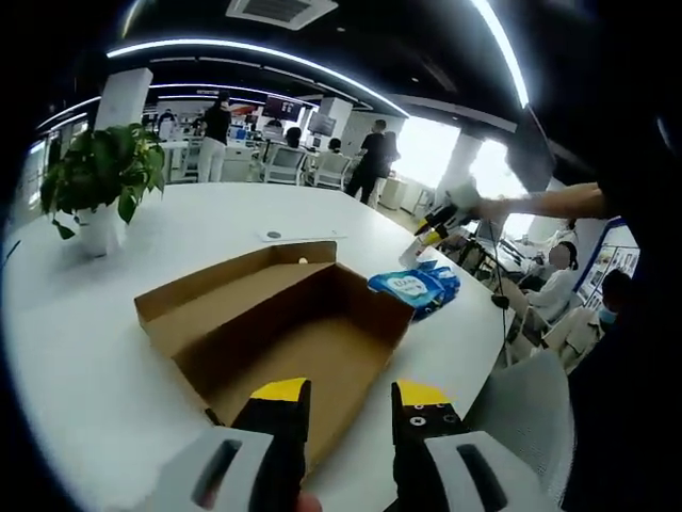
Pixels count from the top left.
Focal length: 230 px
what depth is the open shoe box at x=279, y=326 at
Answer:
Somewhere near 316 millimeters.
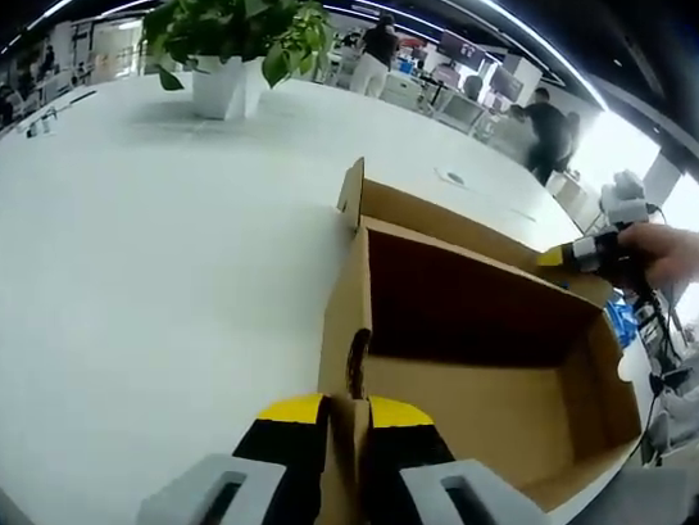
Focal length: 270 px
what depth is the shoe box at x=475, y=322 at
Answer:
Somewhere near 189 millimeters.
